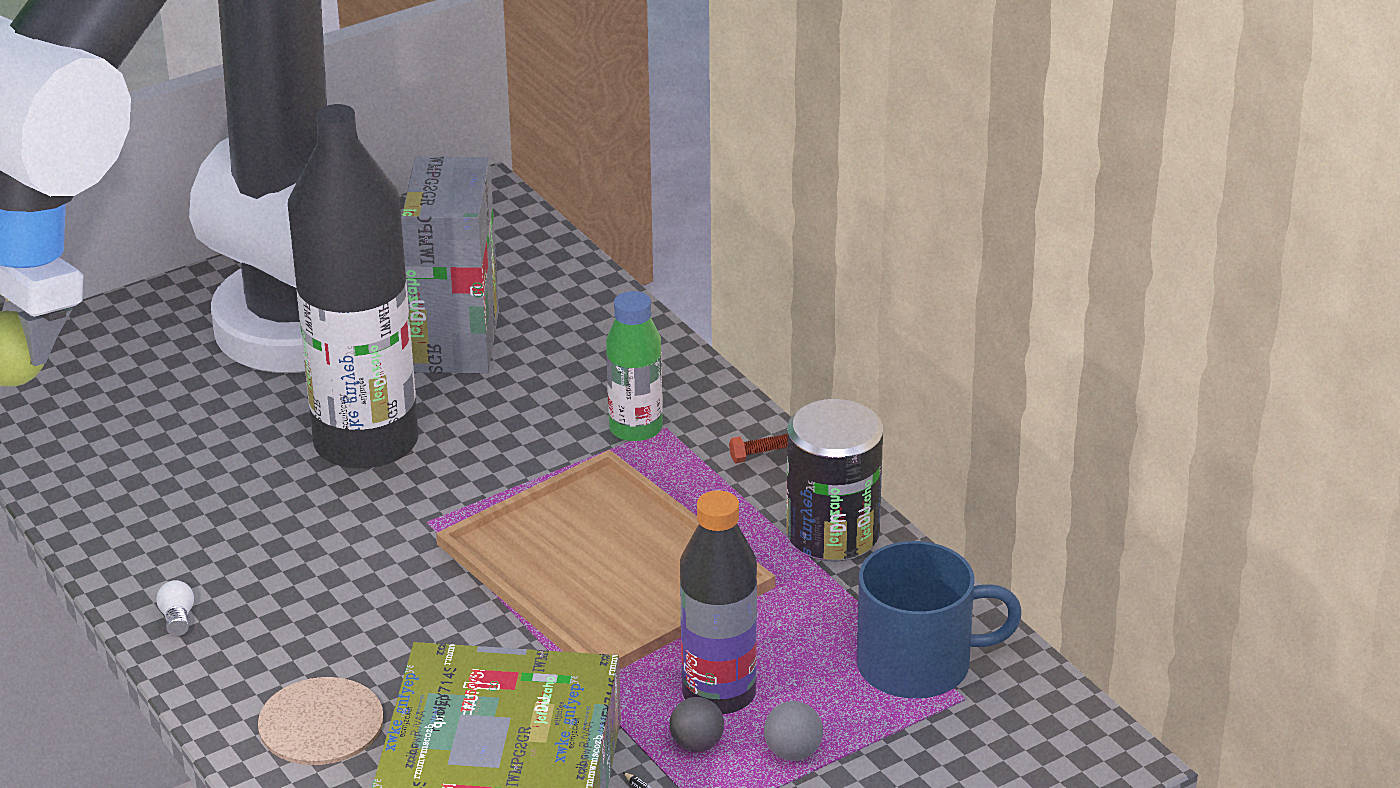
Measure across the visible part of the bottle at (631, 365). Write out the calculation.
Real size ≈ 4.4 cm
Edges: (607, 366), (661, 365)
Apparent size = √((661 − 607)² + (366 − 365)²) = 54 px
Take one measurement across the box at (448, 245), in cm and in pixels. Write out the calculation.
Real size ≈ 18.4 cm
Edges: (443, 157), (456, 372)
Apparent size = √((456 − 443)² + (372 − 157)²) = 215 px
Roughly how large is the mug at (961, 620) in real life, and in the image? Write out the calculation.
Real size ≈ 12.4 cm
Edges: (858, 618), (1019, 622)
Apparent size = √((1019 − 858)² + (622 − 618)²) = 161 px
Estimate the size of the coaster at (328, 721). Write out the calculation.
Real size ≈ 9.1 cm
Edges: (258, 721), (382, 721)
Apparent size = 382 − 258 = 124 px
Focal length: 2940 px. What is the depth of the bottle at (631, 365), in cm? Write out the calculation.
Distance from the camera = focal length × real size / apparent size = 2940 × 4.4 / 54 = 239.6 cm
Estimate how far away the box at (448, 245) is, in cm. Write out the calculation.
Distance from the camera = focal length × real size / apparent size = 2940 × 18.4 / 215 = 251.6 cm
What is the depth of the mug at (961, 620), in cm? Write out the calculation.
Distance from the camera = focal length × real size / apparent size = 2940 × 12.4 / 161 = 226.4 cm
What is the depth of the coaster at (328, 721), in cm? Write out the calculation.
Distance from the camera = focal length × real size / apparent size = 2940 × 9.1 / 124 = 215.8 cm
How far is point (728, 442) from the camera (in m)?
2.445
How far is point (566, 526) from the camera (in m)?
2.348
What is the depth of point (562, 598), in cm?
227.5
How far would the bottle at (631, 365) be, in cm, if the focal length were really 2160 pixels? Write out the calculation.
Distance from the camera = focal length × real size / apparent size = 2160 × 4.4 / 54 = 176.0 cm
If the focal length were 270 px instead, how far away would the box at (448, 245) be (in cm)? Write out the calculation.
Distance from the camera = focal length × real size / apparent size = 270 × 18.4 / 215 = 23.1 cm
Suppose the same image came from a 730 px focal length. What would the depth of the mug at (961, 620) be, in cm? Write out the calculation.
Distance from the camera = focal length × real size / apparent size = 730 × 12.4 / 161 = 56.2 cm
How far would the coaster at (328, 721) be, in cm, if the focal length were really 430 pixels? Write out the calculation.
Distance from the camera = focal length × real size / apparent size = 430 × 9.1 / 124 = 31.6 cm
